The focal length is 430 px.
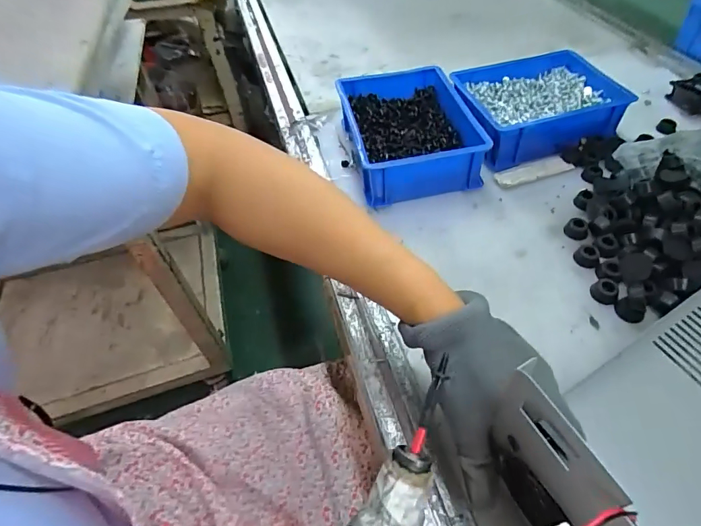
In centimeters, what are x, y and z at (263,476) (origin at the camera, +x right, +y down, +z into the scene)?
(-7.4, 18.5, 40.1)

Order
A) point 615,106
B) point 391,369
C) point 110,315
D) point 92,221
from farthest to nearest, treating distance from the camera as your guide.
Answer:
point 110,315 → point 615,106 → point 391,369 → point 92,221

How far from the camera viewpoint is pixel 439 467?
315 mm

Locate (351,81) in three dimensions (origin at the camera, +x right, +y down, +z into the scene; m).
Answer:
(0.002, -0.242, 0.556)

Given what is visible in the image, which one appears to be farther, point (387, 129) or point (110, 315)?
point (110, 315)

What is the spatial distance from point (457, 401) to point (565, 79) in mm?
505

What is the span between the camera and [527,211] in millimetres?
461

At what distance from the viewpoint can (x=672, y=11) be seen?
97.8cm

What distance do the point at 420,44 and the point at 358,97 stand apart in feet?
1.356

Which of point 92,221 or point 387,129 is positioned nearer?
point 92,221

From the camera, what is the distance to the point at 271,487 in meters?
0.395

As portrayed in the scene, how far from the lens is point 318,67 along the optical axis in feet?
2.335

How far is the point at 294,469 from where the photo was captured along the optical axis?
0.406 meters

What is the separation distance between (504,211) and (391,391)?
0.792 feet

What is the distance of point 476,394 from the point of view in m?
0.253

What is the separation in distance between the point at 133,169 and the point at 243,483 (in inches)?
11.31

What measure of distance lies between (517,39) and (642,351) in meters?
0.783

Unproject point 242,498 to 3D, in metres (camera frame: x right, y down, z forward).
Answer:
(-0.091, 0.203, 0.402)

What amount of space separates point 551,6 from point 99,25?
0.929 m

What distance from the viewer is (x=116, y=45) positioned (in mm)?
895

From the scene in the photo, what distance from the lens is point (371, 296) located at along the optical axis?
0.995ft

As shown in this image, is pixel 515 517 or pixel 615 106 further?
pixel 615 106

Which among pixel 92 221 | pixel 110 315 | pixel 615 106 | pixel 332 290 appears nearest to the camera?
pixel 92 221
